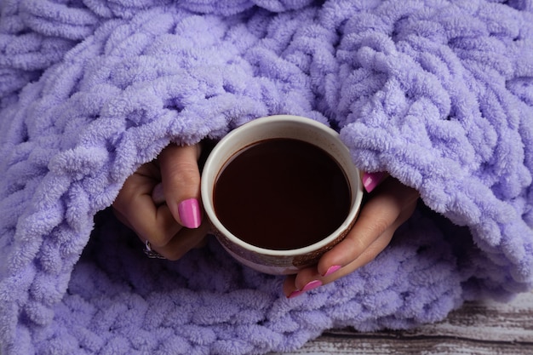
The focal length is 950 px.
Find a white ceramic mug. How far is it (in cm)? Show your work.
Pixel: (264, 134)
Edge pixels: (269, 271), (288, 115)
Span in pixels = sqrt((288 - 269)^2 + (271 - 115)^2) = 157 px
Actual span ≈ 8.8 cm
Distance = focal length * actual span / span in pixels = 950 * 8.8 / 157 = 53.2 cm
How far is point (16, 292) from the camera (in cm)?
54.3
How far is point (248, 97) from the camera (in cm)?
55.3
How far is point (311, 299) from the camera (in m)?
0.600
